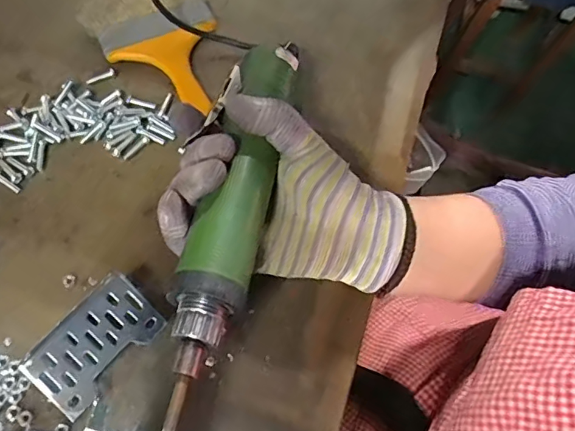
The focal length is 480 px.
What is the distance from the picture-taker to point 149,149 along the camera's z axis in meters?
0.35

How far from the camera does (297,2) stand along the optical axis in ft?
1.40

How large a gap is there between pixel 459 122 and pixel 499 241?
4.459 feet

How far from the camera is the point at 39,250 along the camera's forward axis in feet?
1.02

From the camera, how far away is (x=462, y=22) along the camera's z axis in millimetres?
1277

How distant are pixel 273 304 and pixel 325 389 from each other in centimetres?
6.1

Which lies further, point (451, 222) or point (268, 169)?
point (451, 222)

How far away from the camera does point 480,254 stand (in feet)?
1.05

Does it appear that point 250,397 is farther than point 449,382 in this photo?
No

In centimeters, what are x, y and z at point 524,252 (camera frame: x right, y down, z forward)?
(15.1, 2.4, 33.3)

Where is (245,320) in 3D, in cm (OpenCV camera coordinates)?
(-2.8, 6.8, 31.0)

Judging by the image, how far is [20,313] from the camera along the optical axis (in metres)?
0.29

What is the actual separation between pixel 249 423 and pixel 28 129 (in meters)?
0.26

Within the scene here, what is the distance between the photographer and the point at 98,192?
13.25 inches

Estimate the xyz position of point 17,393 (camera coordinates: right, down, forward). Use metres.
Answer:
(-0.163, 0.107, 0.274)

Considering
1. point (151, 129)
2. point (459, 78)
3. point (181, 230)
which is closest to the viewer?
point (181, 230)

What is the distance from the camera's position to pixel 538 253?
0.33 meters

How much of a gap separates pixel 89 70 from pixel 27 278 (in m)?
0.17

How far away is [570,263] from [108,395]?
12.15 inches

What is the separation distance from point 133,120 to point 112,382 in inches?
7.42

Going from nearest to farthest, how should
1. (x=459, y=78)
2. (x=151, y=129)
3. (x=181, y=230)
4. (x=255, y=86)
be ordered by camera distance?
(x=181, y=230), (x=255, y=86), (x=151, y=129), (x=459, y=78)

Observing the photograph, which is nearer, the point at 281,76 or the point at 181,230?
the point at 181,230

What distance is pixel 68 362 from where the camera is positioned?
26.6 cm
